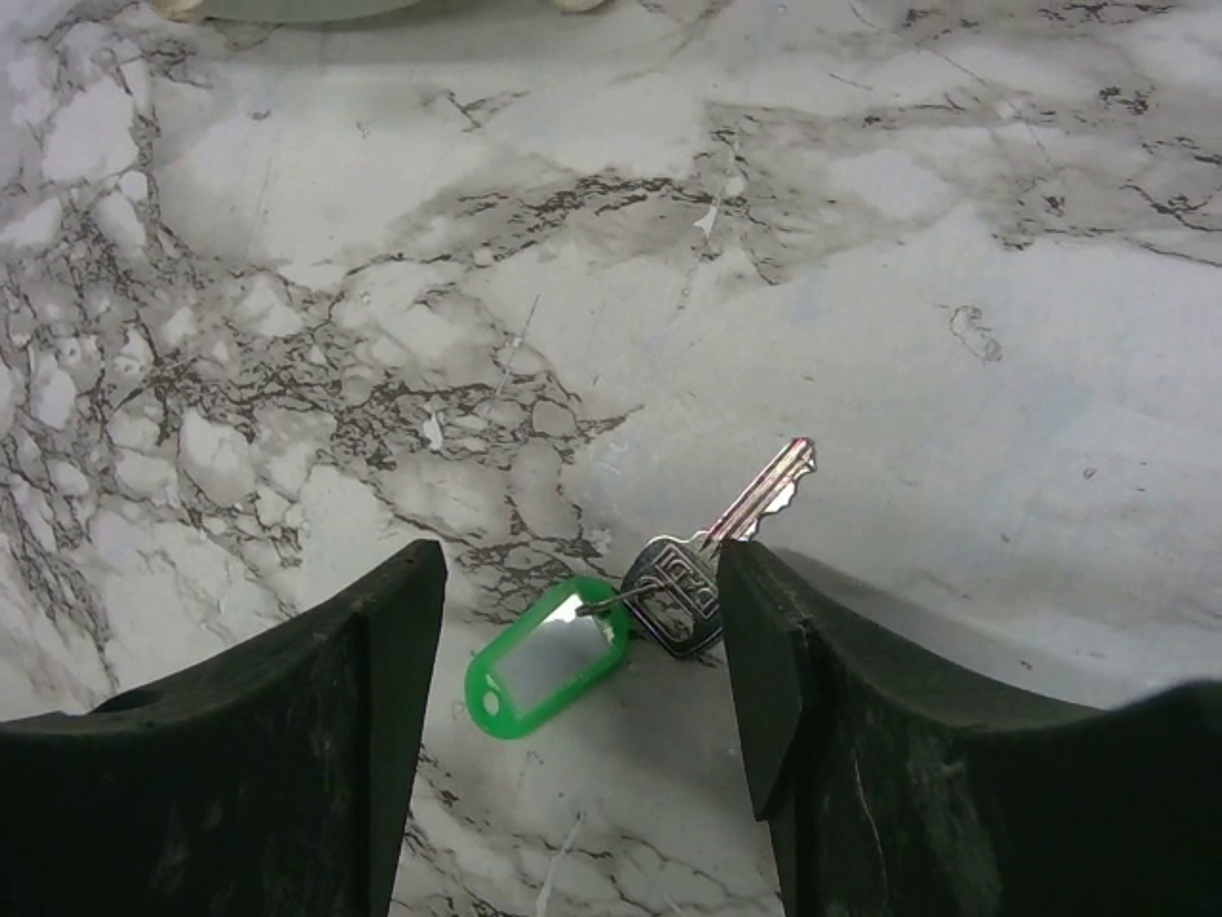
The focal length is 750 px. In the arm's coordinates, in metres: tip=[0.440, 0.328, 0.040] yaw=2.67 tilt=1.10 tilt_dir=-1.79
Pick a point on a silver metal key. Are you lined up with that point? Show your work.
Silver metal key: pixel (669, 587)
Going straight down, the gripper lands at: (624, 557)
Error right in the image: about 0.010 m
Error up in the image: about -0.006 m
Image right, in the arm's axes = (cos(yaw), sin(yaw)) = (cos(2.67), sin(2.67)) = (-0.891, 0.454)
Image up, in the arm's axes = (-sin(yaw), cos(yaw)) = (-0.454, -0.891)
Move = error right * image right + error up * image up = 0.010 * (-0.891, 0.454) + (-0.006) * (-0.454, -0.891) = (-0.006, 0.010) m
Target = tip + move = (0.440, 0.328) + (-0.006, 0.010) = (0.434, 0.338) m
Length of the move = sqrt((-0.006)^2 + 0.010^2) = 0.012 m
Lined up (within 0.02 m)? 0.012 < 0.02, so yes
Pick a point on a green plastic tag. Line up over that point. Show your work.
Green plastic tag: pixel (554, 654)
Going straight down, the gripper lands at: (624, 557)
Error right in the image: about -0.017 m
Error up in the image: about -0.021 m
Image right, in the arm's axes = (cos(yaw), sin(yaw)) = (cos(2.67), sin(2.67)) = (-0.891, 0.454)
Image up, in the arm's axes = (-sin(yaw), cos(yaw)) = (-0.454, -0.891)
Move = error right * image right + error up * image up = -0.017 * (-0.891, 0.454) + (-0.021) * (-0.454, -0.891) = (0.025, 0.011) m
Target = tip + move = (0.440, 0.328) + (0.025, 0.011) = (0.465, 0.339) m
Length of the move = sqrt(0.025^2 + 0.011^2) = 0.027 m
Lined up before moving (within 0.02 m)? 0.027 >= 0.02, so no
